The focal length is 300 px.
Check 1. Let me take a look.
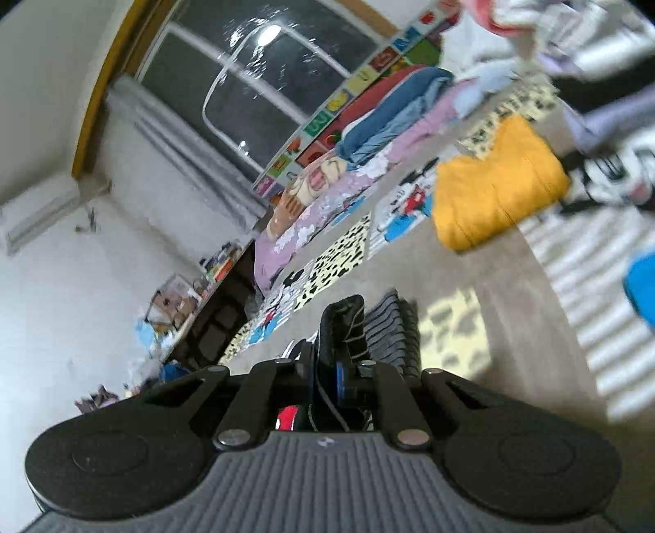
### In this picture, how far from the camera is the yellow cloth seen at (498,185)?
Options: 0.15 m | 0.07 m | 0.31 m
0.31 m

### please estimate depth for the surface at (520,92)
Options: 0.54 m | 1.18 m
0.54 m

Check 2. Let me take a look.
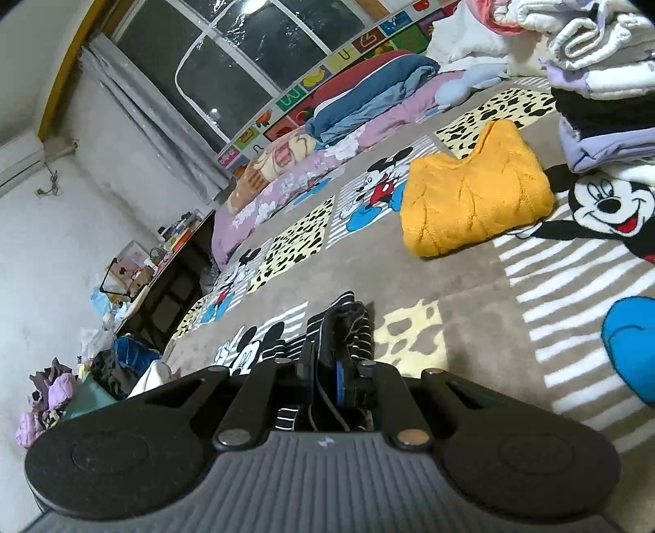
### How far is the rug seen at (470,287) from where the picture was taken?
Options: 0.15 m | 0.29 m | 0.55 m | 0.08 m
0.29 m

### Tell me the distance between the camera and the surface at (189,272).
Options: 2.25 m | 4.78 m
2.25 m

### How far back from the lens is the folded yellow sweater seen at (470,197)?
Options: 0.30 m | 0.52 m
0.30 m

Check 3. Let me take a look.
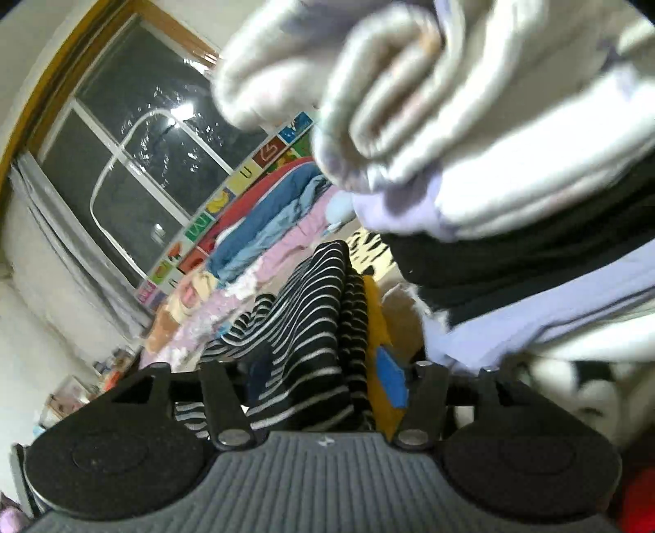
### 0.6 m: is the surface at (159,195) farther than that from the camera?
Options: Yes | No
Yes

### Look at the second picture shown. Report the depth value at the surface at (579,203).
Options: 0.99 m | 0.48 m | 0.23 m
0.23 m

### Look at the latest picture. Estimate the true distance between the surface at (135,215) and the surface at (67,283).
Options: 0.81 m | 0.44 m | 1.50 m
0.81 m

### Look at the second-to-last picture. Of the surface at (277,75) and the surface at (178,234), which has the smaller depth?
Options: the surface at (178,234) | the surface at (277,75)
the surface at (277,75)

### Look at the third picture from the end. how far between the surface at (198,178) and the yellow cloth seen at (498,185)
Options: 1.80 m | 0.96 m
1.80 m

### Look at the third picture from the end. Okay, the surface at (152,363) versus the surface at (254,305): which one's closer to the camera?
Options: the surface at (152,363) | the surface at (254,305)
the surface at (152,363)

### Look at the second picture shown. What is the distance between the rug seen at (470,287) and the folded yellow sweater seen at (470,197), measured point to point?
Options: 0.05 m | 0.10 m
0.10 m

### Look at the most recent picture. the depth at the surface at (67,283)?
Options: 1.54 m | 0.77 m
1.54 m

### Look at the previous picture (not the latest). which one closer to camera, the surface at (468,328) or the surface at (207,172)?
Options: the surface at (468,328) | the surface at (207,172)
the surface at (468,328)

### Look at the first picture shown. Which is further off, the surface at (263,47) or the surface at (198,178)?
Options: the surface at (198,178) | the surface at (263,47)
the surface at (198,178)

